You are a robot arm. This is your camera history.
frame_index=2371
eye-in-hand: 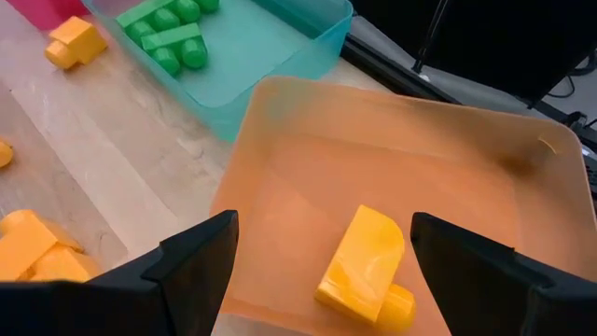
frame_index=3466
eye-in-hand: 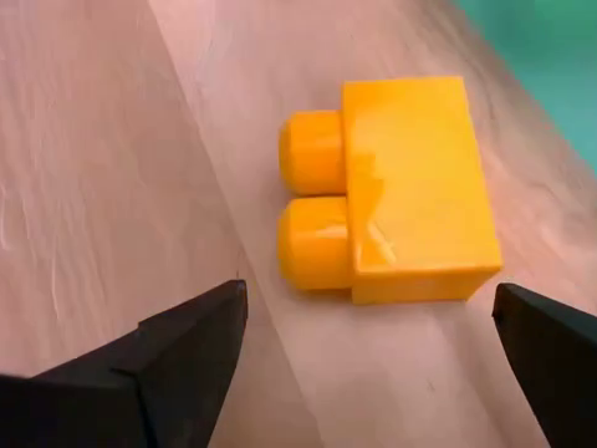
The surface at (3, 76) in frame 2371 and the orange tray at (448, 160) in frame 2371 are 50.4 cm apart.
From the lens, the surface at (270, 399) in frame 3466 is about 12.2 cm away.
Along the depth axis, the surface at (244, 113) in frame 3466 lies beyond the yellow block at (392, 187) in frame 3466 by 5.6 cm.
